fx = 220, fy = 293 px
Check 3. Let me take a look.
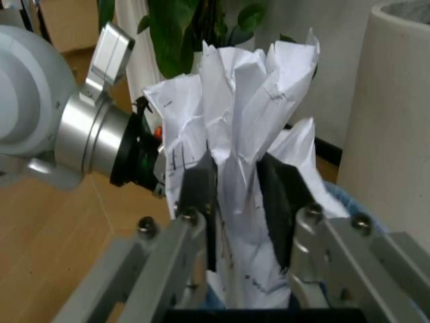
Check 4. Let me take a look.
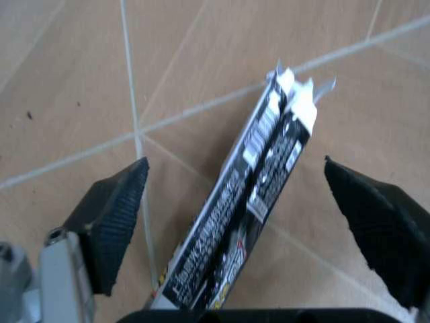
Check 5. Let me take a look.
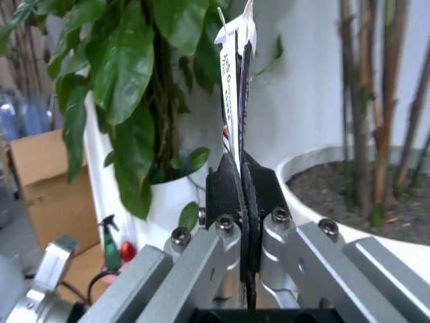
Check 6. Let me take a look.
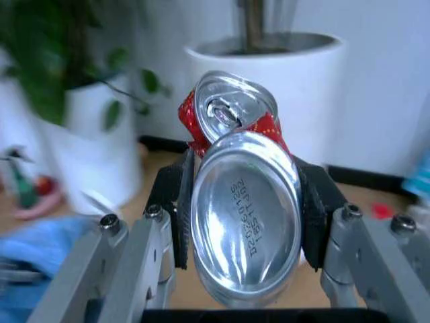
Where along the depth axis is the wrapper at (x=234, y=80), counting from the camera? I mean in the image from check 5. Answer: 13 cm
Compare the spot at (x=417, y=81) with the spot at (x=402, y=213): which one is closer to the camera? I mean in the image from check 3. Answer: the spot at (x=417, y=81)
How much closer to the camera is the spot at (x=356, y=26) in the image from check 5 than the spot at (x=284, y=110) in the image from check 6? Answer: 9 cm
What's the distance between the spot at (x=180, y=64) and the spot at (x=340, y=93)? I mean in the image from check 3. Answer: 66 cm
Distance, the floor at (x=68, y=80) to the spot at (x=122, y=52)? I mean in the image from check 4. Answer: 6 cm
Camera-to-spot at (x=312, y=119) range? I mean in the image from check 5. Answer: 87 cm
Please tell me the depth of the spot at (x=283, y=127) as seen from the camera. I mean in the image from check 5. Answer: 96 cm
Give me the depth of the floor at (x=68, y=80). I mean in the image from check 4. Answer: 22 cm
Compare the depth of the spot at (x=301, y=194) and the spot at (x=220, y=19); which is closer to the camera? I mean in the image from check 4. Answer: the spot at (x=301, y=194)
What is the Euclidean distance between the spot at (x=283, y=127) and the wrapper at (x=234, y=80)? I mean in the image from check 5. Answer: 89 cm
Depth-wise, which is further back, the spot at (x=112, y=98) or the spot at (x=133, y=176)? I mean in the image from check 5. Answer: the spot at (x=133, y=176)
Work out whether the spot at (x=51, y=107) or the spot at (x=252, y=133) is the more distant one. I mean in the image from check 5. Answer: the spot at (x=51, y=107)
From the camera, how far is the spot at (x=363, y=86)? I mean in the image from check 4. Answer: 18 cm
